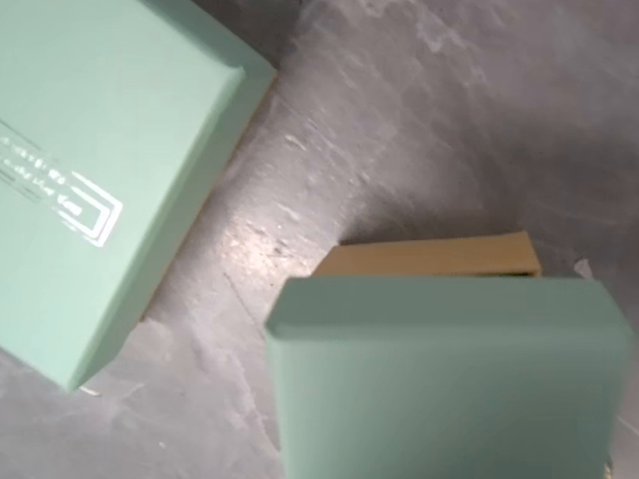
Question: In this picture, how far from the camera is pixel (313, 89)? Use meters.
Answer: It's roughly 0.127 m from the lens.

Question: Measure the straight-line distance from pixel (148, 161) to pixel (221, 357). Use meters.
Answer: approx 0.061 m

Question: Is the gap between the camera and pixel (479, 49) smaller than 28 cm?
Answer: Yes

